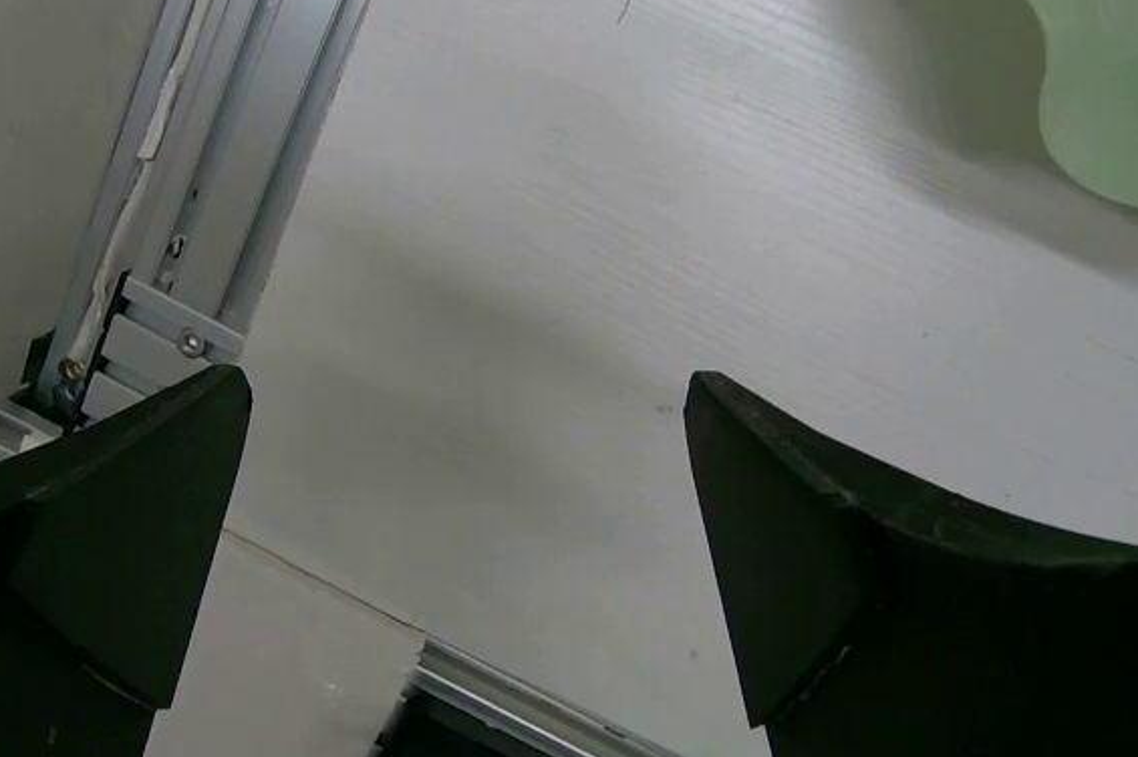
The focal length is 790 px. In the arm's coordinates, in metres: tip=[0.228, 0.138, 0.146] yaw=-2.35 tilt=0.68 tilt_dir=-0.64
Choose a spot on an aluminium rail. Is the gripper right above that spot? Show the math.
Aluminium rail: pixel (242, 69)
Going straight down, the gripper lands at: (523, 264)
Error right in the image ≈ -0.107 m
Error up in the image ≈ 0.070 m
Image right, in the arm's axes = (cos(yaw), sin(yaw)) = (cos(-2.35), sin(-2.35)) = (-0.703, -0.711)
Image up, in the arm's axes = (-sin(yaw), cos(yaw)) = (0.711, -0.703)
Move = error right · image right + error up · image up = -0.107 · (-0.703, -0.711) + 0.070 · (0.711, -0.703) = (0.125, 0.027) m
Target = tip + move = (0.228, 0.138) + (0.125, 0.027) = (0.353, 0.165) m
Length of the move = √(0.125² + 0.027²) = 0.128 m
Lined up (within 0.02 m)? 0.128 ≥ 0.02, so no
